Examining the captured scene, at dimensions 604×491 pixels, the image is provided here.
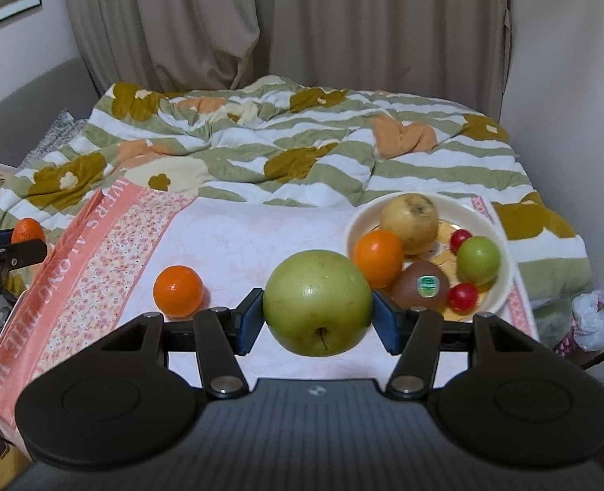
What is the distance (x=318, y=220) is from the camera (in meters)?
0.412

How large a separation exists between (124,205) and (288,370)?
0.405 m

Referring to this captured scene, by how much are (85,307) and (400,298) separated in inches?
15.16

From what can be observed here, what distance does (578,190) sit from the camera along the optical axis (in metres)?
0.622

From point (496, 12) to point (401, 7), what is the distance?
1.396 ft

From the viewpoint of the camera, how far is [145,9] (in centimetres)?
97.6

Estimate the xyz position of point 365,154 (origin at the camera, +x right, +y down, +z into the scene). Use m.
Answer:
(0.168, -0.240, 0.785)

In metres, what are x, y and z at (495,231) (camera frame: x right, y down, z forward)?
(0.238, -0.013, 0.326)

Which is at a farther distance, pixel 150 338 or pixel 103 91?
pixel 103 91

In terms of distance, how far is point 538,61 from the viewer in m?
0.707

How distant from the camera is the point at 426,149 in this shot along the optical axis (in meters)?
0.842

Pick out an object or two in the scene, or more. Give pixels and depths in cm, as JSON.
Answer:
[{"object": "kiwi", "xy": [423, 285], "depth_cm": 27.2}, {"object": "crumpled green-striped blanket", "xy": [295, 149], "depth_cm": 86.0}, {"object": "pink floral cloth", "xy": [97, 265], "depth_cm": 37.8}, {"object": "white fruit bowl", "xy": [500, 290], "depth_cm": 27.8}, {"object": "green apple", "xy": [318, 301], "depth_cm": 12.1}, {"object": "loose orange", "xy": [177, 291], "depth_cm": 30.0}]

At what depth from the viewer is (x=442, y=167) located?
78.3cm

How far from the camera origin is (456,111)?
1.013 metres

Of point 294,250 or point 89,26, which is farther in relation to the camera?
point 89,26

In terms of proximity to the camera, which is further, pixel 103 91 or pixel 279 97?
pixel 103 91

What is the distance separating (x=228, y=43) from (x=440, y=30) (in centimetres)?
93.4

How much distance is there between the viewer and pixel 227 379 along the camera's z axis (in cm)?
6.4
